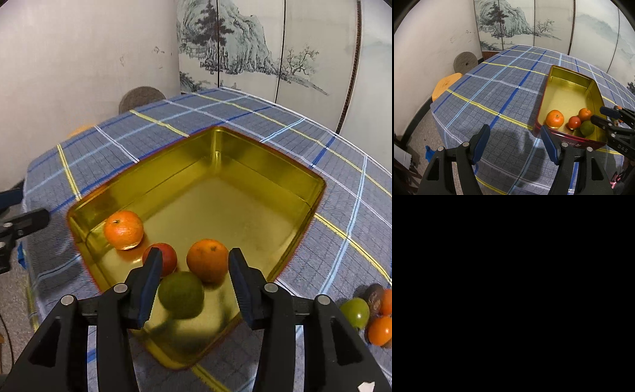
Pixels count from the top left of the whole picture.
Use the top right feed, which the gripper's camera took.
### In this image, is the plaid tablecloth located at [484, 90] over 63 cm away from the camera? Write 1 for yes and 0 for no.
0

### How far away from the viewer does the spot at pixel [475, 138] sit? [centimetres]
I'd say 8.0 cm.

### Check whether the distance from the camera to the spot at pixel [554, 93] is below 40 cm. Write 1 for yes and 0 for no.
1

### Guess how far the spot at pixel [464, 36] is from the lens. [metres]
About 1.092 m from the camera.

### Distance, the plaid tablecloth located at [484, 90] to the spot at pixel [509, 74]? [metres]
~0.111 m

